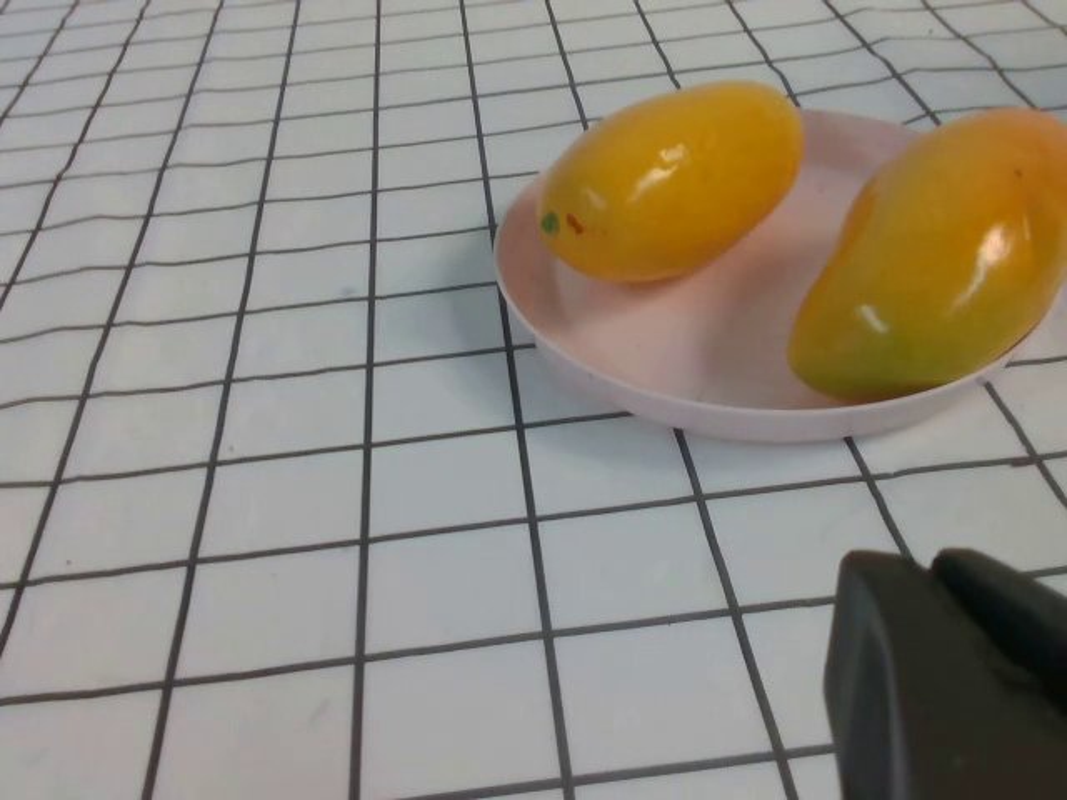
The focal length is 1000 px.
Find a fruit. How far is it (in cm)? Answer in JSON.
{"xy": [661, 187], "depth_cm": 31.5}
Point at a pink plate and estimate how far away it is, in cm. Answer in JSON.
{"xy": [684, 354], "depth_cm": 33.3}
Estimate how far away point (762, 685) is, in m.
0.241
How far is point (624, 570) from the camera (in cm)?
27.1
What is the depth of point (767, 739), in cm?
23.1
